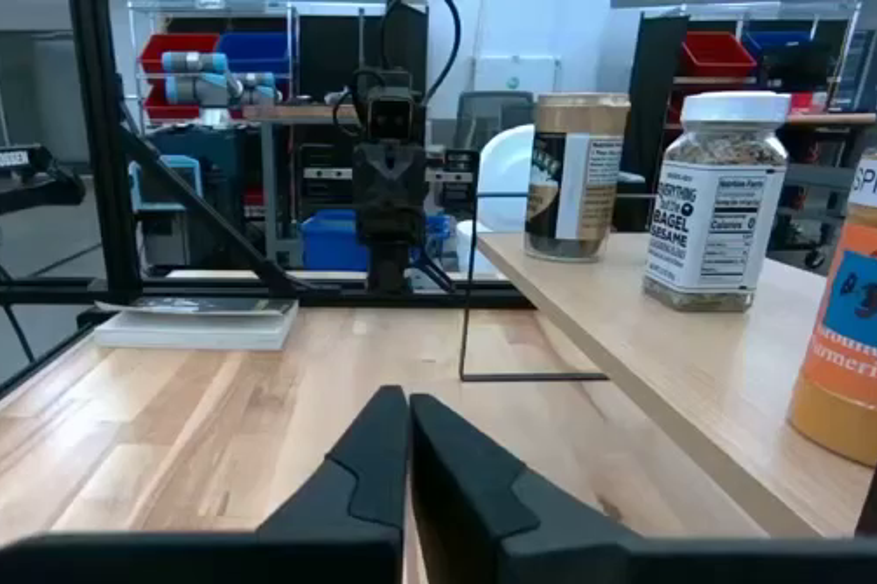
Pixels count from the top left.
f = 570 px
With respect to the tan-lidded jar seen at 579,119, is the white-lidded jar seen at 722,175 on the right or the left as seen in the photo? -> Right
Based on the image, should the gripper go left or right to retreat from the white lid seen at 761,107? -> Left
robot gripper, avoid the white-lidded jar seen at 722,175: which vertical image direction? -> Down
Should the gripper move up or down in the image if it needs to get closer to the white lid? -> Up
